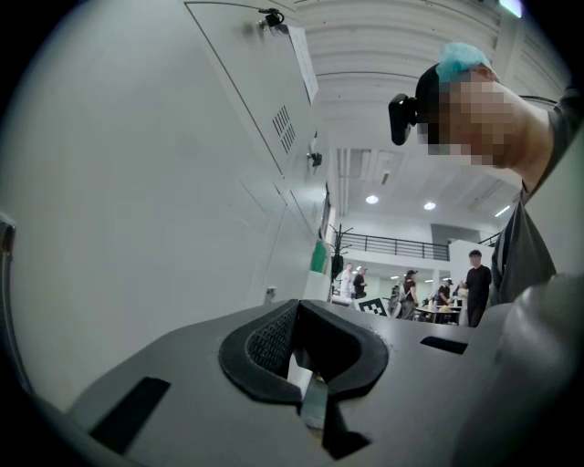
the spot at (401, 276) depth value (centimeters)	525
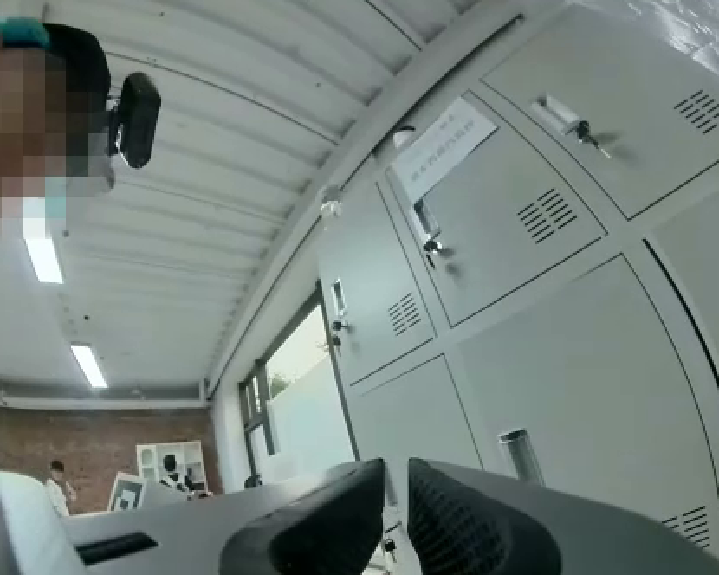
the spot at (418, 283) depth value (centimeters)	47
